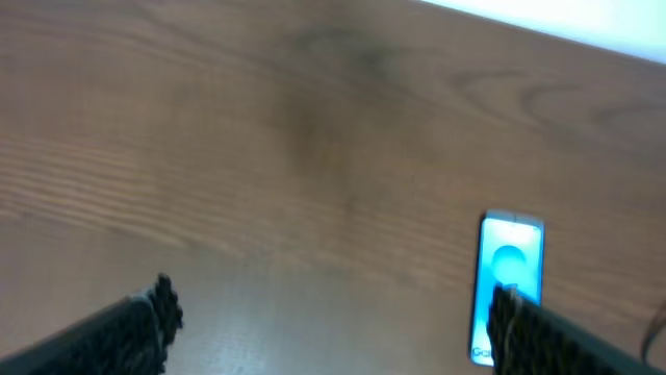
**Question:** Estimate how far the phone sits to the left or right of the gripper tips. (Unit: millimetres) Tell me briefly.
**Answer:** It's 194 millimetres to the right.

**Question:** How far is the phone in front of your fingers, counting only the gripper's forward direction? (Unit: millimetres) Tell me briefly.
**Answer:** I'd say 233 millimetres.

